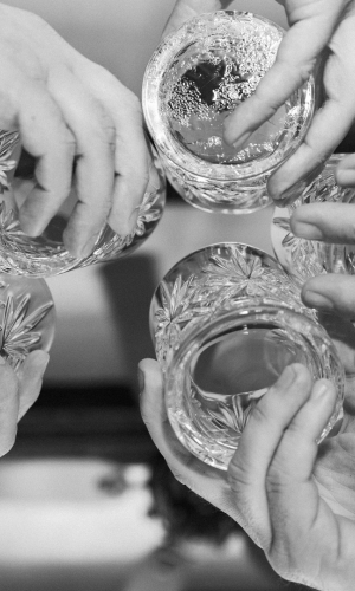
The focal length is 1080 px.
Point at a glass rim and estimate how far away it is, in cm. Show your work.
Location: (174, 145)
Edge pixels: (156, 47), (270, 173)
Size in the image = √((270 - 156)² + (173 - 47)²) = 170 px
Actual size ≈ 7.9 cm
Distance from the camera = focal length · actual size / size in the image = 1080 · 7.9 / 170 = 50.2 cm
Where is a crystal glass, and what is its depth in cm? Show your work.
Location: (231, 343)
Edge pixels: (214, 466), (247, 246)
Size in the image = √((247 - 214)² + (466 - 246)²) = 222 px
Actual size ≈ 9.8 cm
Distance from the camera = focal length · actual size / size in the image = 1080 · 9.8 / 222 = 47.7 cm
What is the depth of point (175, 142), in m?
0.499
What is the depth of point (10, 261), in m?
0.507
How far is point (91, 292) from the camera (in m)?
0.575
